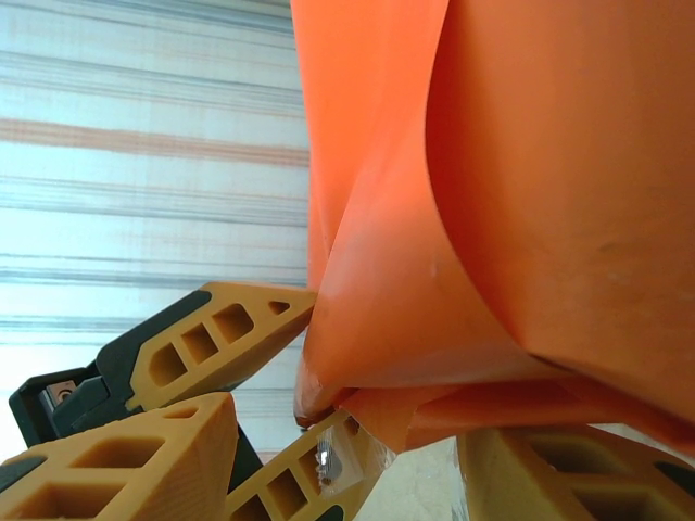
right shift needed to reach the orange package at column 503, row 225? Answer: Yes.
